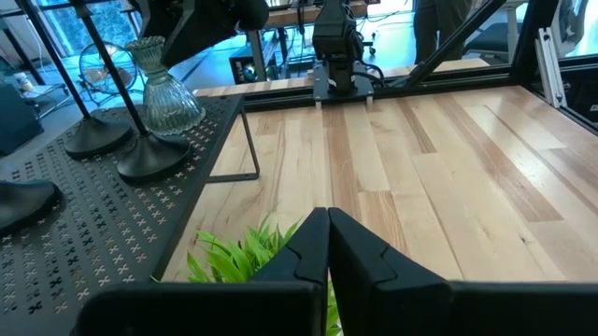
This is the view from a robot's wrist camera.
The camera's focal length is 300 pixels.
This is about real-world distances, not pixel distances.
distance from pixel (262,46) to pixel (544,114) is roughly sixty-four inches
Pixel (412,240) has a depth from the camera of fourteen inches.
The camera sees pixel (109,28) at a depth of one hundred forty-six inches.
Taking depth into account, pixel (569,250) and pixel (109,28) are one hundred eighty-four inches apart.
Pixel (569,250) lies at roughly twelve inches from the camera.
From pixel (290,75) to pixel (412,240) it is one hundred one inches.
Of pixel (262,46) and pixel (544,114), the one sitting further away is pixel (262,46).
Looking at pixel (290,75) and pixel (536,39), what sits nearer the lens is pixel (536,39).
